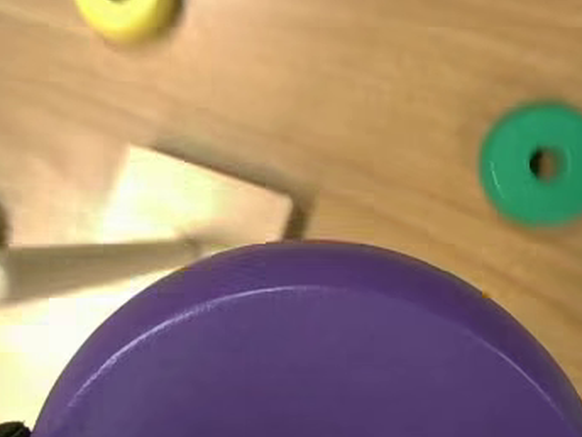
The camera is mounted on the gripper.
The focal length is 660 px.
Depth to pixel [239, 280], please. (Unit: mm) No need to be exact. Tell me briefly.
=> Maybe 76 millimeters.
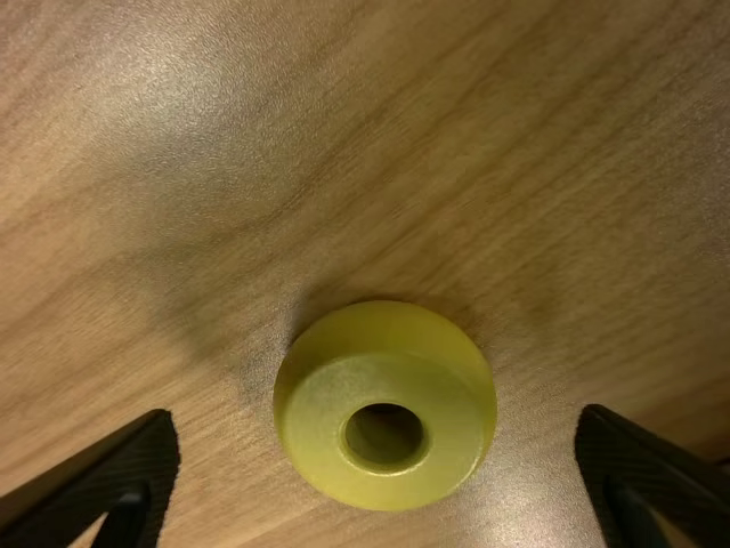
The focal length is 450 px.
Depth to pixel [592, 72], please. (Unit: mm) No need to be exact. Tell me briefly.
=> Maybe 80 millimeters.
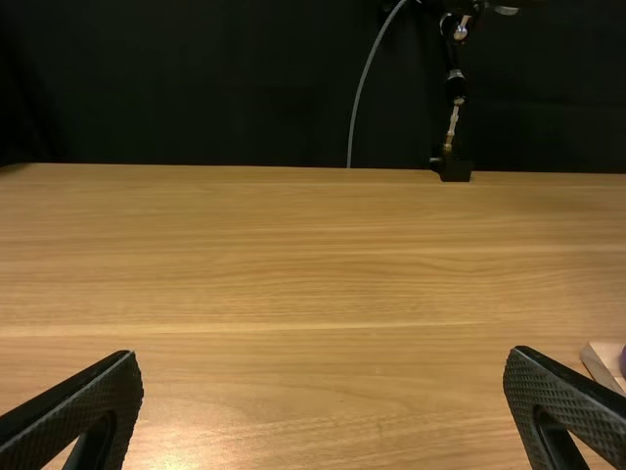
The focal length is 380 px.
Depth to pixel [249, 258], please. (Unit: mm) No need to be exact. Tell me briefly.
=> Maybe 389 millimeters.
